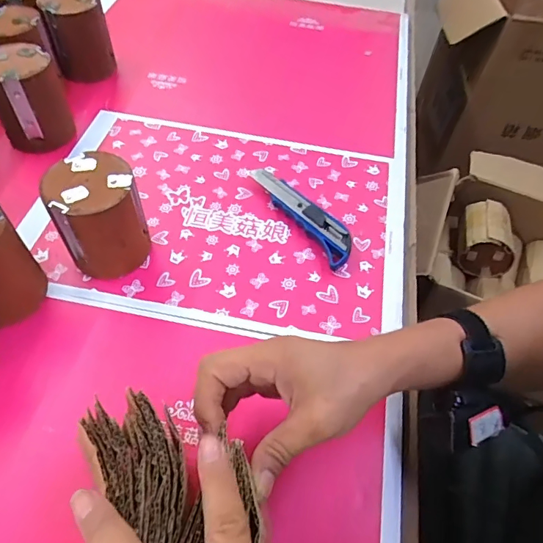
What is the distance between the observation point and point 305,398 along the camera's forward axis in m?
0.29

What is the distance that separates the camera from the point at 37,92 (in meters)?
0.50

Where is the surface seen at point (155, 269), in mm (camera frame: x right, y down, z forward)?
(-120, -2, 465)

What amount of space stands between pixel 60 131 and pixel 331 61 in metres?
0.51

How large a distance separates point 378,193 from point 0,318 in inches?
16.53

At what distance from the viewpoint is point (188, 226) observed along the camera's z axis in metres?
0.50

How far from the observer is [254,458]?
286 mm

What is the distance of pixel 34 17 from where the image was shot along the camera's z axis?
0.55m

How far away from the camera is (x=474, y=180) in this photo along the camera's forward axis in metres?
0.73

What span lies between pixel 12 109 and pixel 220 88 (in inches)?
19.75

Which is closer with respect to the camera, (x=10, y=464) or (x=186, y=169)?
(x=10, y=464)

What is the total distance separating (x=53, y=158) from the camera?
56.7cm

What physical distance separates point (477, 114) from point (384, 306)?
82.5 centimetres

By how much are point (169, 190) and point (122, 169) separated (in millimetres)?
121

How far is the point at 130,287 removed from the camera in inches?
17.73

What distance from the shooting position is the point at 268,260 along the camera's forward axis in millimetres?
478

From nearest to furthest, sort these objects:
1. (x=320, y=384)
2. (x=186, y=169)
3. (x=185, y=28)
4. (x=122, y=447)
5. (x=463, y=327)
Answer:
(x=122, y=447) < (x=320, y=384) < (x=463, y=327) < (x=186, y=169) < (x=185, y=28)

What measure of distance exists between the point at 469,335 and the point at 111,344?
1.027 feet

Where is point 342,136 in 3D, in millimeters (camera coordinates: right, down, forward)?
(170, -322, 1055)

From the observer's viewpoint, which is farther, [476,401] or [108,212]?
[108,212]

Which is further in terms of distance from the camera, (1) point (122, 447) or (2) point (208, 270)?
(2) point (208, 270)

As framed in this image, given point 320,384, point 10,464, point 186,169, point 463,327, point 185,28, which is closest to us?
point 320,384

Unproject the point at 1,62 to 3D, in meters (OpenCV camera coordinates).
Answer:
(-0.295, -0.228, 0.486)
